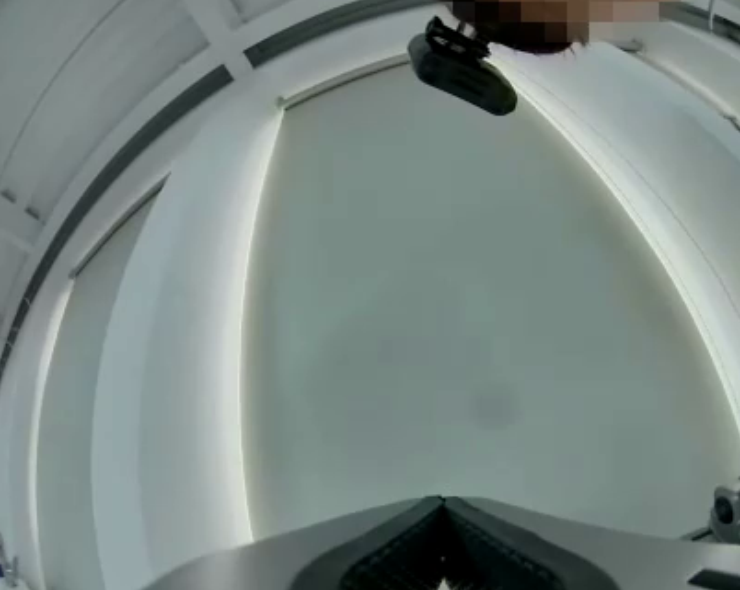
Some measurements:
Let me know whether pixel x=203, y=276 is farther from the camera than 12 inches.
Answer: Yes
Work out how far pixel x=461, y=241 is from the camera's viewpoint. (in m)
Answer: Approximately 0.437 meters.
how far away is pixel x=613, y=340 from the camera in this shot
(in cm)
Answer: Around 26.6 centimeters.
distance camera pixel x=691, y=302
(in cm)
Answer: Depth: 23.7 centimeters.
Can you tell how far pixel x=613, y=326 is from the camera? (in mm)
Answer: Close to 275 millimeters.
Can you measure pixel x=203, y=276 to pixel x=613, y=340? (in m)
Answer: Around 0.675 meters, point to point.
